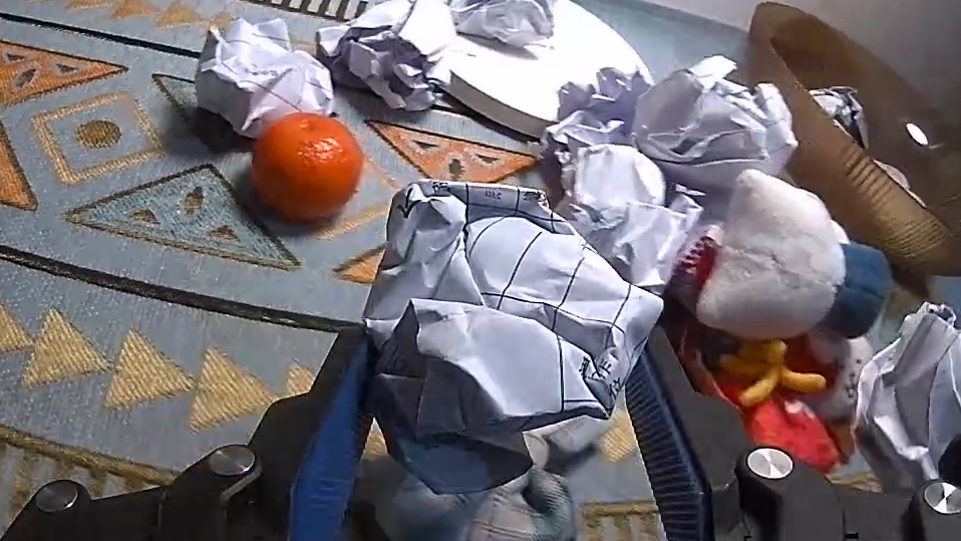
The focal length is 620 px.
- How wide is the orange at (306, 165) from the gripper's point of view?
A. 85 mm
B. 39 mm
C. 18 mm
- B. 39 mm
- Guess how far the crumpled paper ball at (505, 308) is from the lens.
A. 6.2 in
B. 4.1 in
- B. 4.1 in
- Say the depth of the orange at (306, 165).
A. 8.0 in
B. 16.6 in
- A. 8.0 in
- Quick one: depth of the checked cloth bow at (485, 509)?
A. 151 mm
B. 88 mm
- A. 151 mm
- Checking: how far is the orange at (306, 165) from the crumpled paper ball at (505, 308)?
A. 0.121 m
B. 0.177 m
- A. 0.121 m
